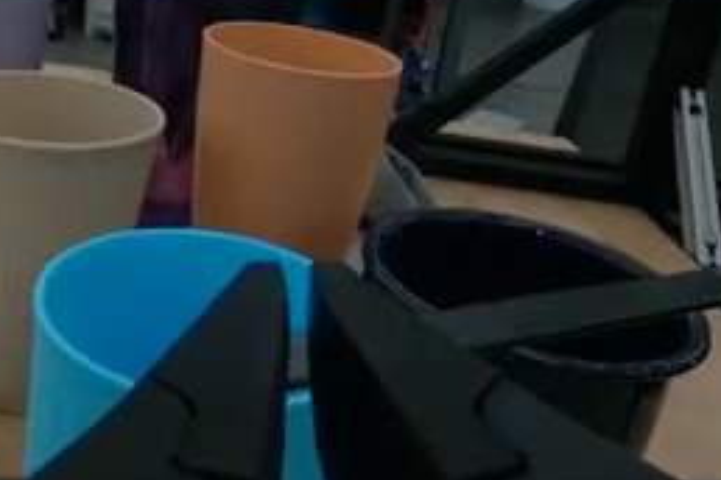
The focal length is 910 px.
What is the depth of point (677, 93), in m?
0.755
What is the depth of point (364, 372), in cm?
7.9
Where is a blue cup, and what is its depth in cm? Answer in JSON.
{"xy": [127, 288], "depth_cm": 26.2}
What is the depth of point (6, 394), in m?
0.330
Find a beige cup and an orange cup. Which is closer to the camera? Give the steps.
Beige cup: pixel (15, 193), depth ≈ 28.6 cm
Orange cup: pixel (294, 82), depth ≈ 31.6 cm
Compare the depths: 28.6 < 31.6
Answer: beige cup
